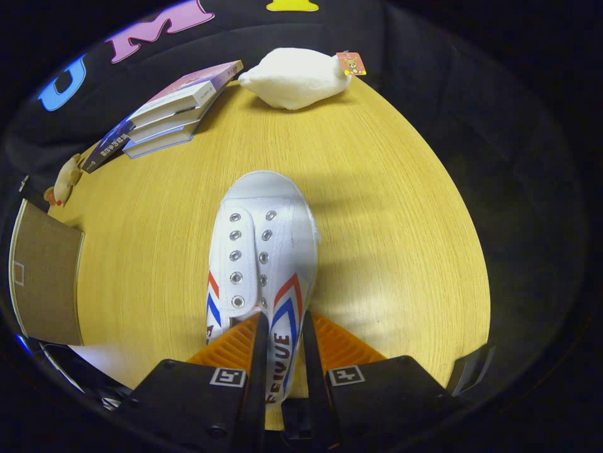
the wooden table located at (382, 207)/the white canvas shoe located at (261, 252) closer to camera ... The white canvas shoe
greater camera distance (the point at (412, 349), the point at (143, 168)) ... The point at (143, 168)
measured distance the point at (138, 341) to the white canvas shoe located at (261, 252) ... 208 millimetres
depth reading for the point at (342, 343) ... 97 millimetres
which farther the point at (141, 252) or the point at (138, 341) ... The point at (141, 252)
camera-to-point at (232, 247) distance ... 145 millimetres
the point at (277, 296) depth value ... 127 millimetres
